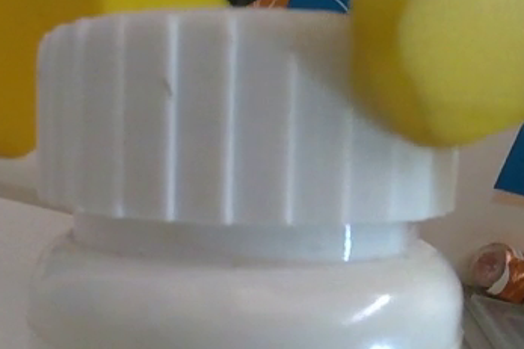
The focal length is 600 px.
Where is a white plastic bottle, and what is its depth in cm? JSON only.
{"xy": [245, 313], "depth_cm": 5.2}
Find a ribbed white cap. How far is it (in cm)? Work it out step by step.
Location: (198, 117)
Endpoints: (246, 9), (246, 224)
Span in pixels = 224 − 9 = 215 px
Actual span ≈ 1.8 cm
Distance = focal length × actual span ÷ span in pixels = 600 × 1.8 ÷ 215 = 5.0 cm
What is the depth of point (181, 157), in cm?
5.3
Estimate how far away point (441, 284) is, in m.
0.06
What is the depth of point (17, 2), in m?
0.09
